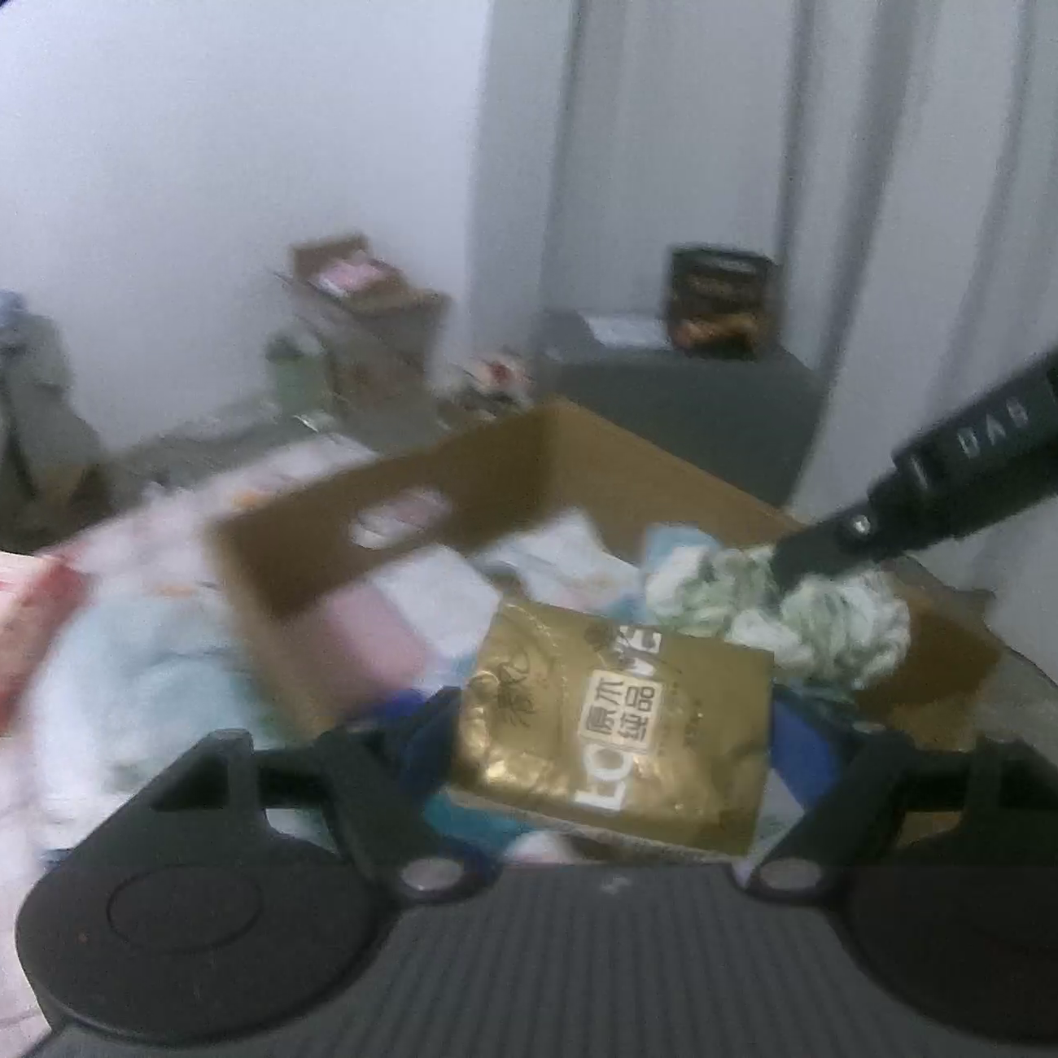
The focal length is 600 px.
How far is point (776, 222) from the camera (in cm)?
115.8
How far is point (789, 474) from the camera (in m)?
1.341
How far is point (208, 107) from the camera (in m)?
1.070
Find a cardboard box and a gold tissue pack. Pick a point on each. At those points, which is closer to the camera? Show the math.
Cardboard box: at (514, 472), depth ~ 46.7 cm
Gold tissue pack: at (596, 725), depth ~ 12.0 cm
Compare the depths: 12.0 < 46.7
Closer to the camera: gold tissue pack
